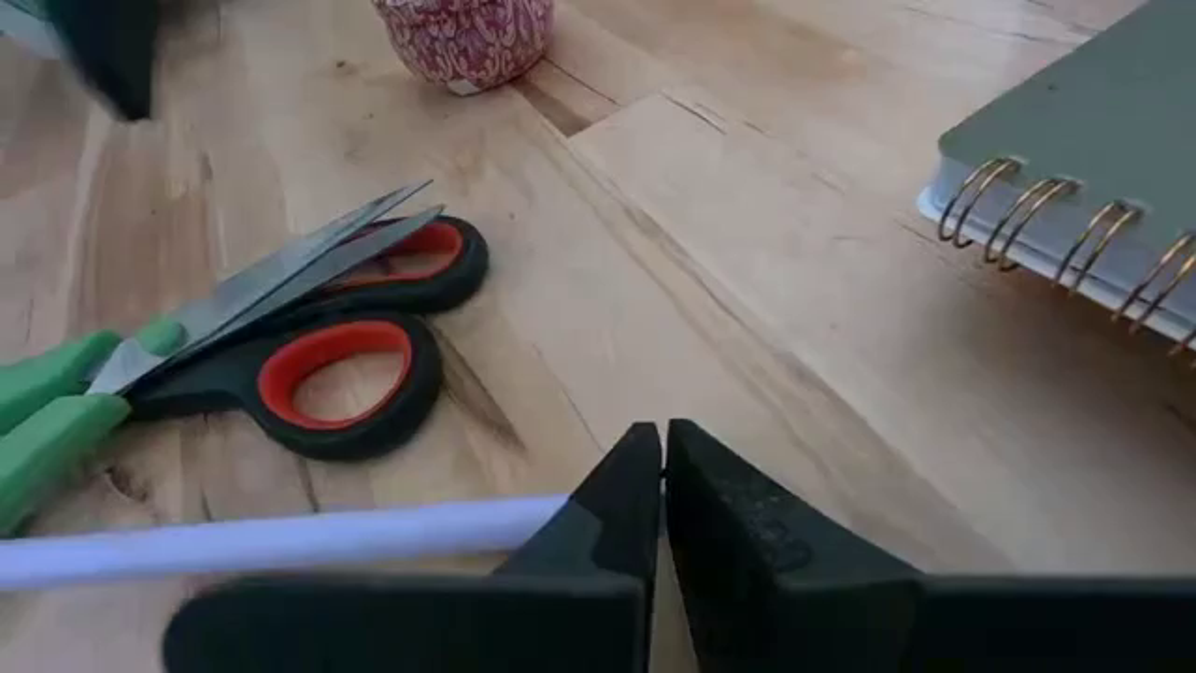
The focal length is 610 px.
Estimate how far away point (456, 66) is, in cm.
21.1
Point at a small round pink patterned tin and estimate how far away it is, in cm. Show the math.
Location: (468, 43)
Opposite edges: (395, 47), (544, 47)
Size in the image = 544 - 395 = 149 px
Real size: about 5.2 cm
Depth = focal length * real size / size in the image = 610 * 5.2 / 149 = 21.3 cm
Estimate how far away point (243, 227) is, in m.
0.211
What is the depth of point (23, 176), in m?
0.289
